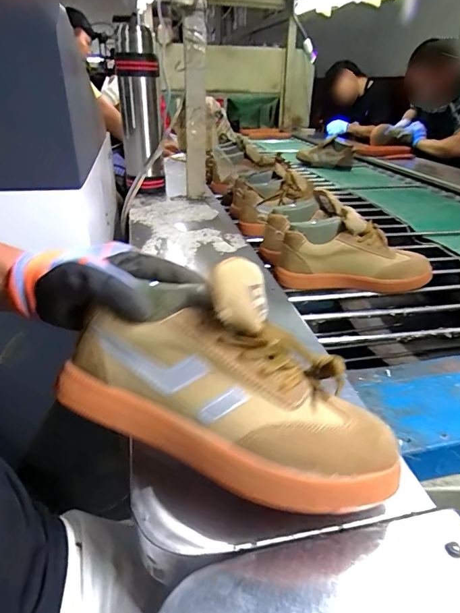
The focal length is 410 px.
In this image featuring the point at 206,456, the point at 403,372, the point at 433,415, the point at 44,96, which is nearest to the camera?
the point at 206,456

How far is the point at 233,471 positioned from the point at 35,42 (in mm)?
611

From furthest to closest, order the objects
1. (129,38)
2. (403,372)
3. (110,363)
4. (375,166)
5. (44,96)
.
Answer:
(375,166)
(129,38)
(44,96)
(403,372)
(110,363)

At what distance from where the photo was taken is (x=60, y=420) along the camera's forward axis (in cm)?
89.2

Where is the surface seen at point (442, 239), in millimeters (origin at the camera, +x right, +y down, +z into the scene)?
(536, -168, 1019)

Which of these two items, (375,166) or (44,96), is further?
(375,166)

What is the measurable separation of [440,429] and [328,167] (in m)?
1.692

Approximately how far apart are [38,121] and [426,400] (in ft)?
2.094

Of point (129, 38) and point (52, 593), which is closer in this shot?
point (52, 593)

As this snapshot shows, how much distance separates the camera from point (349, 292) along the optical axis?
0.737 meters

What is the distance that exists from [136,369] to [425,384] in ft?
1.090

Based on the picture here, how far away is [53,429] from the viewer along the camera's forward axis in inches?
34.92

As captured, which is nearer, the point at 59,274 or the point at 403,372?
the point at 59,274

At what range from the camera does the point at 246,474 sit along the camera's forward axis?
27.5 cm

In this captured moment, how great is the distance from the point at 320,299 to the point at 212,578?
548mm

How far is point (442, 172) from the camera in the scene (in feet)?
5.443

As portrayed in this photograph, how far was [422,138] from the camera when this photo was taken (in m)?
1.998

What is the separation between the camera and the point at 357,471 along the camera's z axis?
0.272 metres

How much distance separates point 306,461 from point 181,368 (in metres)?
0.110

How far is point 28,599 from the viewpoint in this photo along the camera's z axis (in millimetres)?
289

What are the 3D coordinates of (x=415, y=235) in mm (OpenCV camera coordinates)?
(473, -180, 1030)

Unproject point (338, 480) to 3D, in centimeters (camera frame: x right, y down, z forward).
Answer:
(7.3, 11.7, 27.1)

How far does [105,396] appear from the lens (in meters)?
0.324
